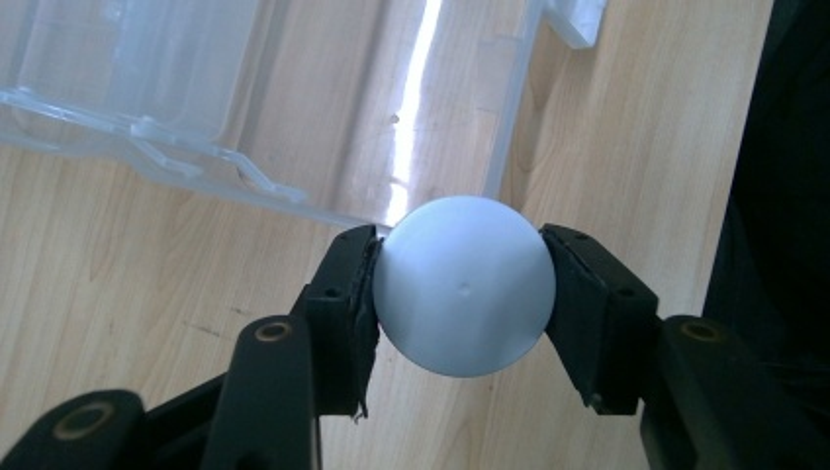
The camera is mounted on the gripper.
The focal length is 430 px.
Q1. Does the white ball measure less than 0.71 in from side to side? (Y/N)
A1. N

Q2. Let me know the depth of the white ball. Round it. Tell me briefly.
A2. About 3 in.

